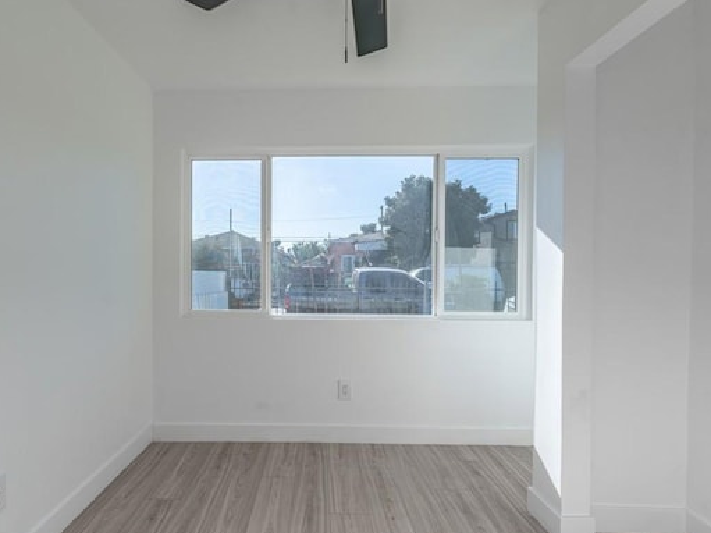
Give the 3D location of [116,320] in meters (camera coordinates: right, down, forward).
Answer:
(-1.50, 0.34, 2.10)

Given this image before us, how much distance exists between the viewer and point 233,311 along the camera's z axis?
2671 mm

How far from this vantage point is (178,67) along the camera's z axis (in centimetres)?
228

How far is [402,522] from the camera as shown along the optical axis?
182cm

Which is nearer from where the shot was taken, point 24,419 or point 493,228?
point 24,419

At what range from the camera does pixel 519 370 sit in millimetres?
2726

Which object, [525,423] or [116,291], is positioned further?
[525,423]

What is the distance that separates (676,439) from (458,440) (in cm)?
124

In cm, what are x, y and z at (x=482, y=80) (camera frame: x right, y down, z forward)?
(88, -131, 260)

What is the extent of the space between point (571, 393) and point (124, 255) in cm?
263

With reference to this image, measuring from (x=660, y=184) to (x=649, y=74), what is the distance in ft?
1.77

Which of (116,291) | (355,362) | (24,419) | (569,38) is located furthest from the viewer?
(355,362)

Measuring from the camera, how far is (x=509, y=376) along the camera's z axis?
2.72 metres

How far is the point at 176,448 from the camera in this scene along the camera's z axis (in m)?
2.44

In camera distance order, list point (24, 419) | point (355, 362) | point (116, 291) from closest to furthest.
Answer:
point (24, 419) → point (116, 291) → point (355, 362)

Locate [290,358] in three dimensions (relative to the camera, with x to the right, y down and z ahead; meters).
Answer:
(-0.50, 0.69, 2.63)

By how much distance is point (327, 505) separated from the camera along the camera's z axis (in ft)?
6.26

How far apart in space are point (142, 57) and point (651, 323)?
3.23 metres

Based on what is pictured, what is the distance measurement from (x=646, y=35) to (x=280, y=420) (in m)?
3.10

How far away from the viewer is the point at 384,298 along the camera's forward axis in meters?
2.77

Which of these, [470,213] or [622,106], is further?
[470,213]

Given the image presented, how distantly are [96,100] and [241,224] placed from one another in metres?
1.16

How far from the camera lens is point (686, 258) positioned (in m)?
1.86
